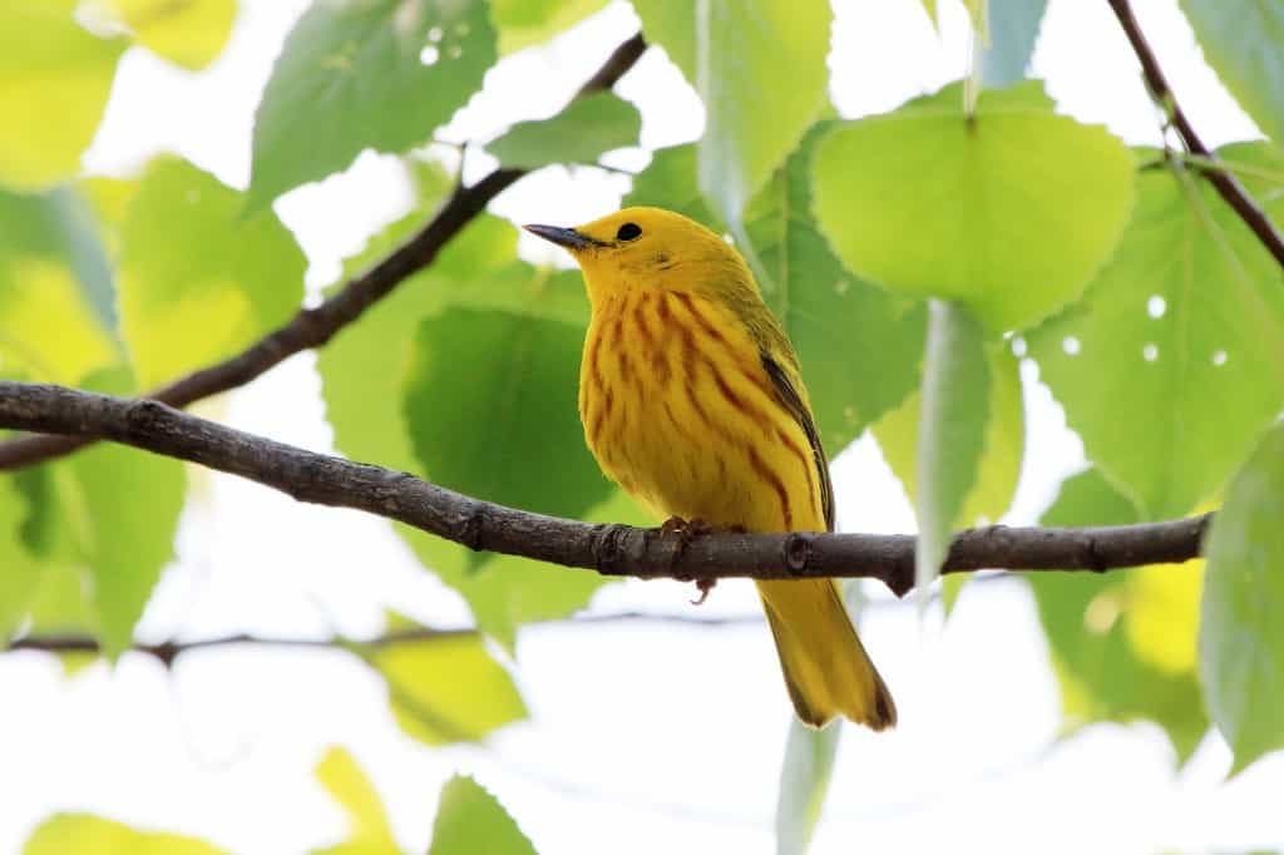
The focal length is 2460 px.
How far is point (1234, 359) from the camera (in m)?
0.615
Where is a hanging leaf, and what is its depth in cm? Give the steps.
Location: (974, 201)
Endpoints: (815, 191), (1129, 211)
Span in the image = √((1129 − 815)² + (211 − 191)²) = 315 px
Actual span ≈ 6.3 cm
Depth = focal length × actual span ÷ span in the image = 2460 × 6.3 ÷ 315 = 49.2 cm
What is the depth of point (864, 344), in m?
0.645
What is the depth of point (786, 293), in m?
0.657
